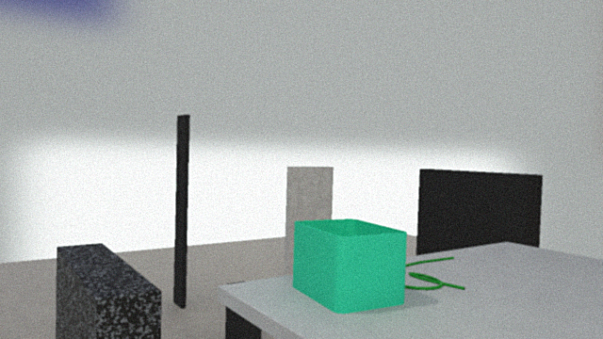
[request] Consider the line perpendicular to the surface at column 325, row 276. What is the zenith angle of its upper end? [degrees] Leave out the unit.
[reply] 90
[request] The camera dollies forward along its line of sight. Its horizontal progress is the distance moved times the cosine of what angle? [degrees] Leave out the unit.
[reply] 2
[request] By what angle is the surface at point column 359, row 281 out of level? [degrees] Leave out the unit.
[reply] 90
